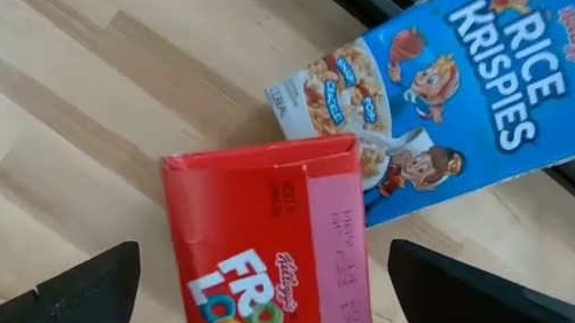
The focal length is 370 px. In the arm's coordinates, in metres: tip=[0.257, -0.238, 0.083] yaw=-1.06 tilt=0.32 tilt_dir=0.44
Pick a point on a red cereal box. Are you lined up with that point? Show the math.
Red cereal box: at (274, 270)
Where the gripper would land: (270, 255)
Gap right in the image ≈ -0.003 m
Gap up in the image ≈ 0.004 m
Image right, in the arm's axes = (cos(yaw), sin(yaw)) = (cos(-1.06), sin(-1.06)) = (0.489, -0.872)
Image up, in the arm's axes = (-sin(yaw), cos(yaw)) = (0.872, 0.489)
Move = gap right × image right + gap up × image up = -0.003 × (0.489, -0.872) + 0.004 × (0.872, 0.489) = (0.002, 0.005) m
Goal = tip + move = (0.257, -0.238) + (0.002, 0.005) = (0.259, -0.233) m
Length of the move = √(0.002² + 0.005²) = 0.005 m
Lined up (within 0.02 m)? 0.005 < 0.02, so yes
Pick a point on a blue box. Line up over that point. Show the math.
Blue box: at (456, 88)
Where the gripper would land: (270, 255)
Gap right in the image ≈ 0.075 m
Gap up in the image ≈ 0.058 m
Image right, in the arm's axes = (cos(yaw), sin(yaw)) = (cos(-1.06), sin(-1.06)) = (0.489, -0.872)
Image up, in the arm's axes = (-sin(yaw), cos(yaw)) = (0.872, 0.489)
Move = gap right × image right + gap up × image up = 0.075 × (0.489, -0.872) + 0.058 × (0.872, 0.489) = (0.087, -0.037) m
Goal = tip + move = (0.257, -0.238) + (0.087, -0.037) = (0.344, -0.275) m
Length of the move = √(0.087² + (-0.037)²) = 0.095 m
Lined up already (within 0.02 m)? 0.095 ≥ 0.02, so no
